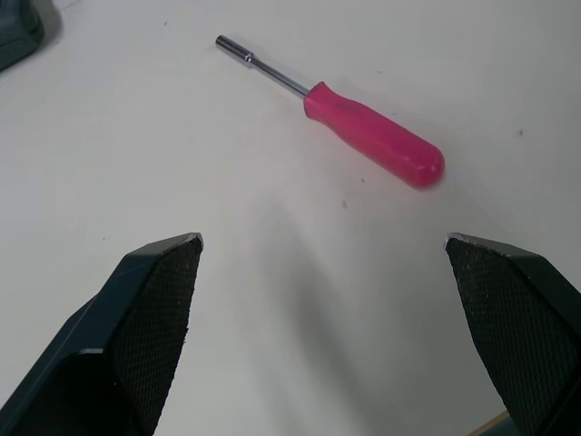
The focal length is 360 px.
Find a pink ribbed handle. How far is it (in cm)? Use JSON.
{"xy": [382, 140], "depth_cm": 18.0}
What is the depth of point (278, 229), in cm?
18.2
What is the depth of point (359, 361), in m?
0.155
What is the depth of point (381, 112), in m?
0.205
